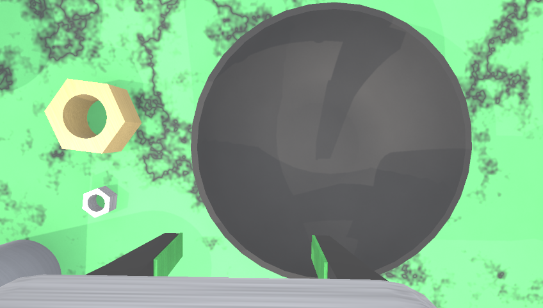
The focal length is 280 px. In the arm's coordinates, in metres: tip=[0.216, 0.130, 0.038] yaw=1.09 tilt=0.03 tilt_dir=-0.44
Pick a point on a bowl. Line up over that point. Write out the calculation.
Bowl: at (331, 138)
Going straight down, the gripper lands at: (248, 240)
Offset right in the picture ~ 0.048 m
Offset up in the picture ~ 0.052 m
Picture right, in the arm's axes = (cos(yaw), sin(yaw)) = (cos(1.09), sin(1.09)) = (0.462, 0.887)
Picture up, in the arm's axes = (-sin(yaw), cos(yaw)) = (-0.887, 0.462)
Move = offset right * picture right + offset up * picture up = 0.048 * (0.462, 0.887) + 0.052 * (-0.887, 0.462) = (-0.024, 0.067) m
Goal = tip + move = (0.216, 0.130) + (-0.024, 0.067) = (0.192, 0.197) m
Distance to move = sqrt((-0.024)**2 + 0.067**2) = 0.071 m
Lined up before the move (within 0.02 m)? 0.071 >= 0.02, so no
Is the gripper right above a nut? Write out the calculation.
Nut: at (93, 204)
Going straight down, the gripper lands at: (248, 240)
Offset right in the picture ~ -0.100 m
Offset up in the picture ~ 0.009 m
Picture right, in the arm's axes = (cos(yaw), sin(yaw)) = (cos(1.09), sin(1.09)) = (0.462, 0.887)
Picture up, in the arm's axes = (-sin(yaw), cos(yaw)) = (-0.887, 0.462)
Move = offset right * picture right + offset up * picture up = -0.100 * (0.462, 0.887) + 0.009 * (-0.887, 0.462) = (-0.054, -0.085) m
Goal = tip + move = (0.216, 0.130) + (-0.054, -0.085) = (0.162, 0.045) m
Distance to move = sqrt((-0.054)**2 + (-0.085)**2) = 0.101 m
Lined up (within 0.02 m)? 0.101 >= 0.02, so no
